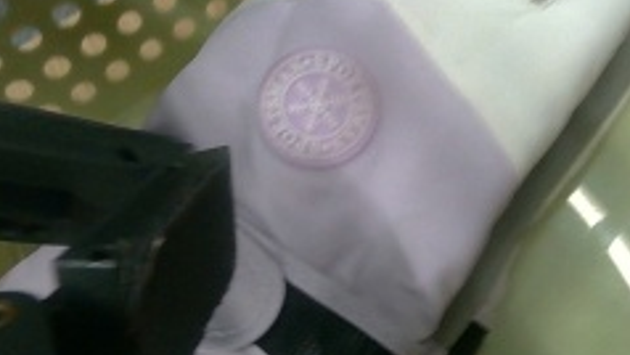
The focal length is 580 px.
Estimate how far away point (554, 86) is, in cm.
14.1
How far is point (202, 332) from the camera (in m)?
0.08
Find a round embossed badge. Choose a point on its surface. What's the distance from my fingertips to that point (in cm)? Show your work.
Where the fingertips would meet: pixel (433, 192), depth ≈ 11.2 cm
Round embossed badge: pixel (316, 91), depth ≈ 14.2 cm
Ahead = object depth - fingertip depth = 14.2 - 11.2 = 3.0 cm
Right of the fingertips ≈ -2.7 cm
Down from the fingertips ≈ -2.3 cm
Straight-line distance = √(ahead² + right² + down²) = √(3.0² + (-2.7)² + (-2.3)²) = 4.6 cm
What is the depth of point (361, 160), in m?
0.14
